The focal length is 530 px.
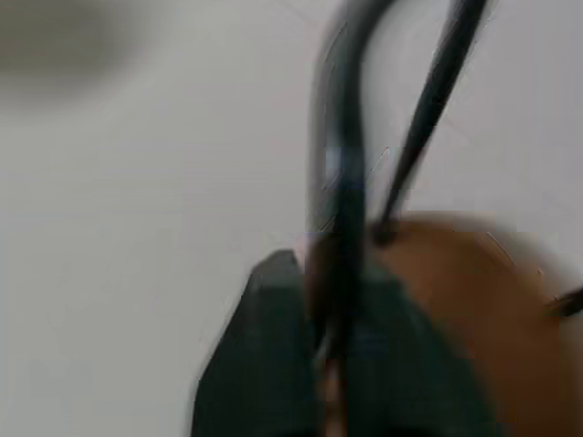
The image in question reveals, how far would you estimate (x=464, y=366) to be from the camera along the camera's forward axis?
6.9cm

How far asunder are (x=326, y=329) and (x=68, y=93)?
171mm

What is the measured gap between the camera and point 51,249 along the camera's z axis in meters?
0.175

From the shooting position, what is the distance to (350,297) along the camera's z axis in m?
0.076

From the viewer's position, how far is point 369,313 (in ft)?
0.237

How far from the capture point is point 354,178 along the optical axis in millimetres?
72

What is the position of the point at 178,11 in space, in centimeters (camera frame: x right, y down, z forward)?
(-5.3, -9.8, 24.1)

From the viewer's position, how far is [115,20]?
0.228 meters

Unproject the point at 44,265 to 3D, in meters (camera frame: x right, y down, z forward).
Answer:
(-0.084, 0.016, 0.172)

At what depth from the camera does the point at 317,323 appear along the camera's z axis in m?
0.080

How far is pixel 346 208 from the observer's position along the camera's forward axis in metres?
0.072

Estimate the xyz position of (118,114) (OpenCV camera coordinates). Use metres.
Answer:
(-0.070, -0.042, 0.207)

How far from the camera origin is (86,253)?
17.8 cm
